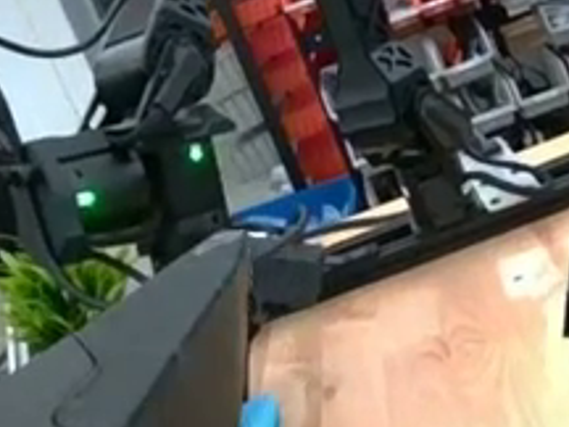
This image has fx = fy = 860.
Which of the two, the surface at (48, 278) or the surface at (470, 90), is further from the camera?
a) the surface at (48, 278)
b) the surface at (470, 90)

b

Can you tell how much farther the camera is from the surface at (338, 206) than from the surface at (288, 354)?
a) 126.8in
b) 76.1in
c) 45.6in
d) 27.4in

b

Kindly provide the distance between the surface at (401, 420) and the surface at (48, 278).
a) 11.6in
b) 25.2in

a

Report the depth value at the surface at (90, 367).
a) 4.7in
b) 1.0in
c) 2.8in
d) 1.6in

c

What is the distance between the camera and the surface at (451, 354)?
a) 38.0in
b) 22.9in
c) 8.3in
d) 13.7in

b

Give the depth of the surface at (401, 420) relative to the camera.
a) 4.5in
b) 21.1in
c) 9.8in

b

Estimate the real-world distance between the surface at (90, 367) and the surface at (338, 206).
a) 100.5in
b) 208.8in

a

